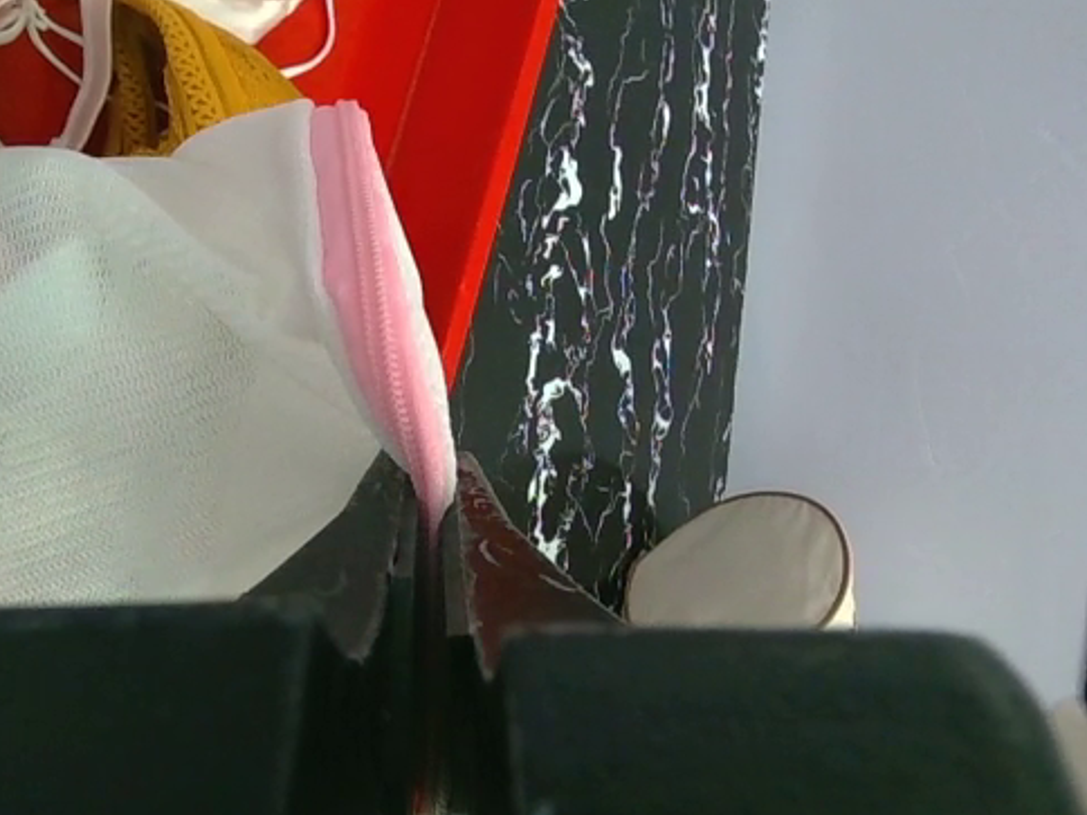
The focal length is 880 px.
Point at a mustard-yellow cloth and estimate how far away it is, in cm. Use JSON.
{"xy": [189, 63], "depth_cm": 29.3}
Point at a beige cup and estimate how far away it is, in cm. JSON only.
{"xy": [744, 564], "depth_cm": 62.5}
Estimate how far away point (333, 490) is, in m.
0.182
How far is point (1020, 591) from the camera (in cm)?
66.3
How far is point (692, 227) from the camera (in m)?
0.707
